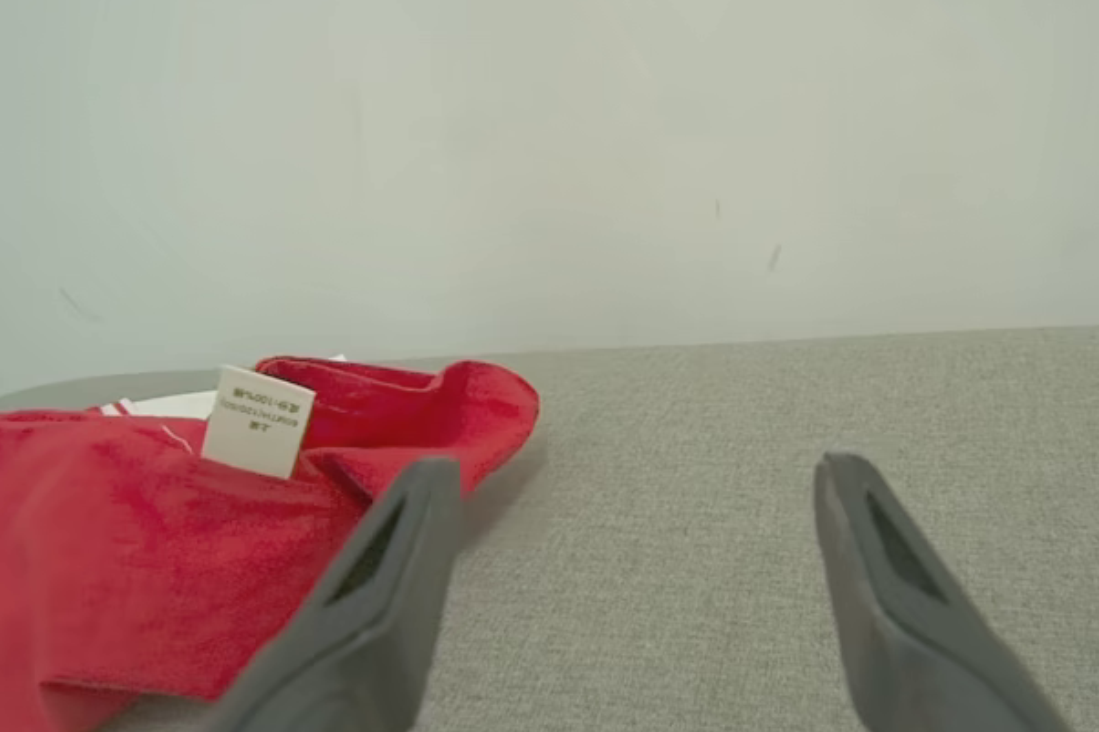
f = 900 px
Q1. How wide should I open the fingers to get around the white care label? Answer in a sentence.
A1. From the image, the width of the white care label is estimated at 2.7 centimetres.

